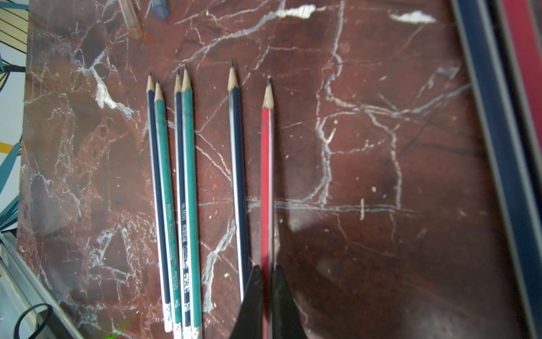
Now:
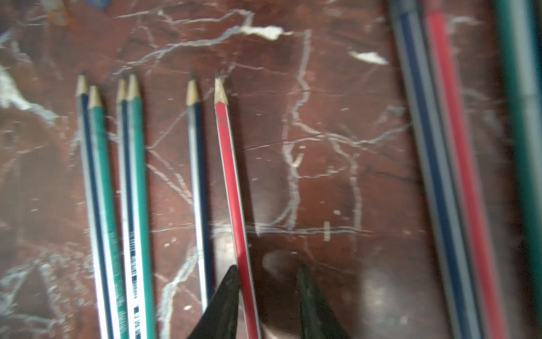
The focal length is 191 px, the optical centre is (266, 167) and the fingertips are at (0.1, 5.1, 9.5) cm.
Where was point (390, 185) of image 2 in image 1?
[440, 158]
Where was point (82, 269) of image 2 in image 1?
[148, 234]
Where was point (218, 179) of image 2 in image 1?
[254, 157]
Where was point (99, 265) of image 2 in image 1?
[160, 232]
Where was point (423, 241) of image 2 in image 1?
[483, 224]
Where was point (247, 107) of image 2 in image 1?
[280, 87]
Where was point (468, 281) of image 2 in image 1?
out of view
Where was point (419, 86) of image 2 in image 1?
[477, 39]
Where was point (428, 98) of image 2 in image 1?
[489, 51]
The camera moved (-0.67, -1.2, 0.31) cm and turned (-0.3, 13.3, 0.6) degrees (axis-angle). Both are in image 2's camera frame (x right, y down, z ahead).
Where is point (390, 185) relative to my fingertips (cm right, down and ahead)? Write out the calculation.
In image 1: (440, 158)
Lens distortion: small, but non-square pixels can throw off triangulation
Depth ~ 8.8 cm
Right of the camera = (x - centre x) * depth / focal length = (390 - 266) * 8.8 / 191 = 5.7 cm
Down from the camera = (y - centre y) * depth / focal length = (185 - 167) * 8.8 / 191 = 0.8 cm
From the fingertips = (right, down, depth) - fingertips = (5.7, 0.8, 8.8) - (0.1, 5.1, 9.5) = (5.6, -4.3, -0.7) cm
Would the fingertips close on that exact spot? no
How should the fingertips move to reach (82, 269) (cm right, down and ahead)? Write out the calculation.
In image 1: (148, 234)
Lens distortion: small
Without the rotation = (148, 234) rotated by (0.3, -13.3, -0.6) degrees = (76, 248)
Shift in y = 248 - 269 = -21 px
Pixels from centre = 248 - 167 = 81 px
Depth = (focal length * move down - pixels from centre * move ahead) / shift = (191 * (-1.2) - 81 * 0.31) / (-21) = (-229.2 - 25.11) / (-21) = -254.31 / (-21) = 12.1 cm
Right of the camera ~ -11.7 cm
Down from the camera ~ 6.1 cm
From the fingertips = (right, down, depth) - fingertips = (-11.7, 6.1, 12.1) - (0.1, 5.1, 9.5) = (-11.8, 1.0, 2.6) cm
Would the fingertips close on that exact spot? no
